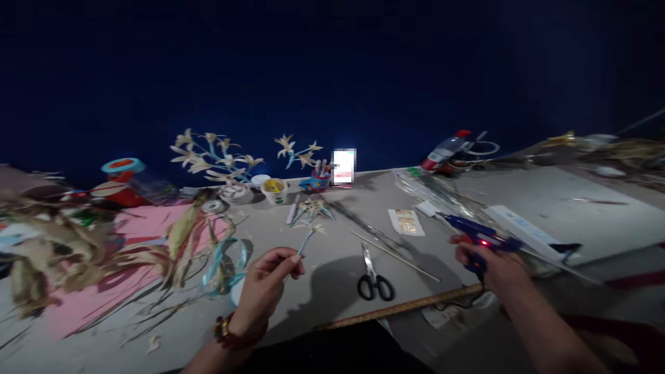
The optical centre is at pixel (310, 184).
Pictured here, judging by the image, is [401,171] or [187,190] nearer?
[187,190]

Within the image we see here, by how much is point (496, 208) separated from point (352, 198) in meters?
0.44

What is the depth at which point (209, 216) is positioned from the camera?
1.511 feet

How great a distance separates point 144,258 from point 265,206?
0.30 metres

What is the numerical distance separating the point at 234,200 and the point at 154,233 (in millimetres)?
208

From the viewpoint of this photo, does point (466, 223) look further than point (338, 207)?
No

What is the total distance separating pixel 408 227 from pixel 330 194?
0.25 metres

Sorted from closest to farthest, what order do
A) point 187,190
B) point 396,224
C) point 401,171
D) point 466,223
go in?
point 466,223
point 396,224
point 187,190
point 401,171

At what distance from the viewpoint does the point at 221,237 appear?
41.6 cm

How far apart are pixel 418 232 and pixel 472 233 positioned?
0.16 metres

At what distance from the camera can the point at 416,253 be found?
406 millimetres

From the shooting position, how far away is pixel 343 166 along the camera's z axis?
542 millimetres

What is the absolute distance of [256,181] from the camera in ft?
1.69

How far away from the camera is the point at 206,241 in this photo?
0.41 metres

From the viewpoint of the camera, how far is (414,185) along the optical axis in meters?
0.58

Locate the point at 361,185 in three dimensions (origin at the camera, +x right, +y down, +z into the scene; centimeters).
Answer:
(18.5, 0.3, 58.6)

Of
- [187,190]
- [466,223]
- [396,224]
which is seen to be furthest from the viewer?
[187,190]

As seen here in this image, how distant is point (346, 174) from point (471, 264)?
383 millimetres

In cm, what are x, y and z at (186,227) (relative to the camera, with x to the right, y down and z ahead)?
(-31.2, 14.3, 41.2)

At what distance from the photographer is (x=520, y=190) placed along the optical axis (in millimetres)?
590

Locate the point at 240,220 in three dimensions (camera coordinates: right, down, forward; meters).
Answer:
(-0.195, 0.132, 0.456)

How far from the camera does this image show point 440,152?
0.57 m
